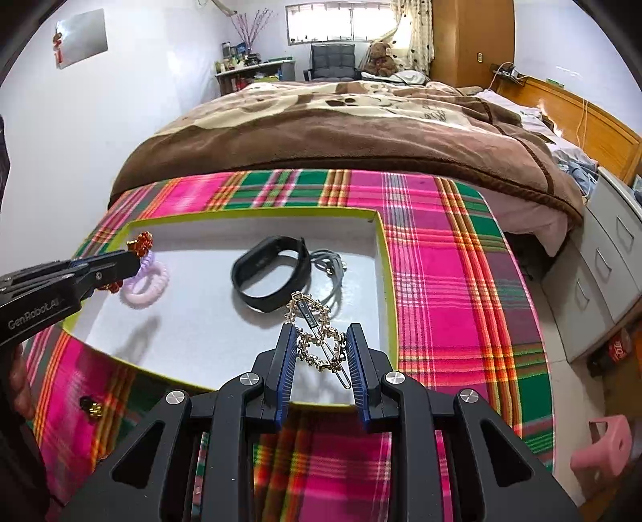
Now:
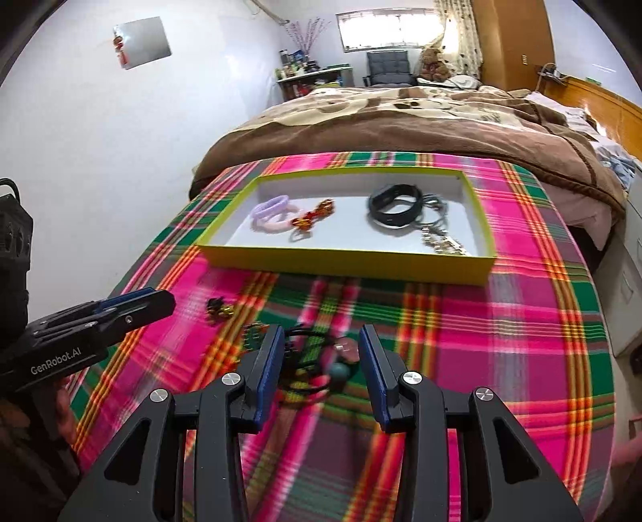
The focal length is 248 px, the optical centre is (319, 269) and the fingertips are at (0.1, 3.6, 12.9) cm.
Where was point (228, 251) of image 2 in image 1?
[85, 345]
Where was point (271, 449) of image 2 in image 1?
out of view
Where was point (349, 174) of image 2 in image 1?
[223, 220]
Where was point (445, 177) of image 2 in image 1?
[352, 219]
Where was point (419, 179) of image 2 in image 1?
[315, 224]
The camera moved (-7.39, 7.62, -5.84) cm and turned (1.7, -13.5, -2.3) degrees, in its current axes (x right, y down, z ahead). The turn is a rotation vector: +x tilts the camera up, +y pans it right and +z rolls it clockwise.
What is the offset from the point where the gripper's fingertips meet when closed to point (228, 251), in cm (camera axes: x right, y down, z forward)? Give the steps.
Match in image 1: (85, 345)
Lens distortion: too large to triangulate
Estimated depth ≈ 22.4 cm
Right of the camera ≈ -8.6 cm
Down from the camera ≈ -1.8 cm
From the fingertips = (right, down, depth) - fingertips = (-8.6, -1.8, 22.4) - (0.1, 3.6, 12.9) = (-8.7, -5.4, 9.5) cm
Between the fingers? no
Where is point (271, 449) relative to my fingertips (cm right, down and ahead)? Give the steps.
Match in image 1: out of view, so can't triangulate
Estimated depth ≈ 12.3 cm
Right of the camera ≈ -3.0 cm
Down from the camera ≈ 11.3 cm
From the fingertips = (right, down, depth) - fingertips = (-3.0, 11.3, 12.3) - (0.1, 3.6, 12.9) = (-3.1, 7.7, -0.6) cm
Between the fingers? no
